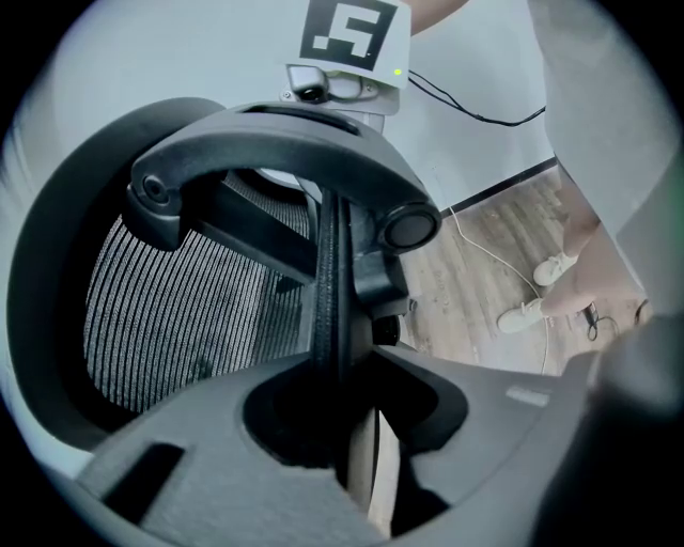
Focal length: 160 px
- Verify: point [403, 128] has smaller depth from the camera than point [479, 163]. Write 1 for yes and 0 for no.
- 1
- Could you tell me how far apart point [410, 319] and point [347, 245] really are? A rough figure will do. Tell me briefly.
- Straight line: 1014 mm.
- Give me the range from the camera to point [488, 314]. A rough figure will do. Tell me briefly.
- Approximately 652 mm.
- Point [488, 314] from point [403, 128], distance? A rough figure will do. Tell me briefly.
- About 978 mm.
- What's the camera depth reading for point [456, 152]? A rough figure will do. Tell me briefly.
- Close to 585 mm.
- Report the depth value at point [347, 245]. A rough figure will do. Tell me briefly.
- About 81 mm.
